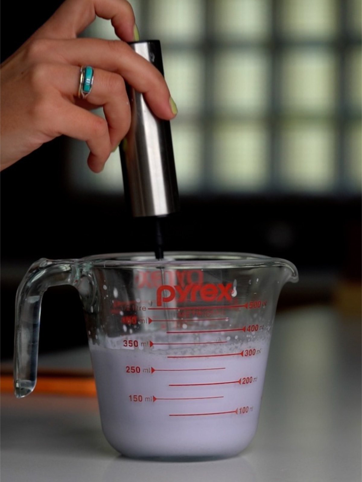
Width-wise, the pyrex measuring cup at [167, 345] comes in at 13.1 centimetres.
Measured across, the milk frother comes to 2.9 centimetres.
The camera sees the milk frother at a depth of 65.8 centimetres.
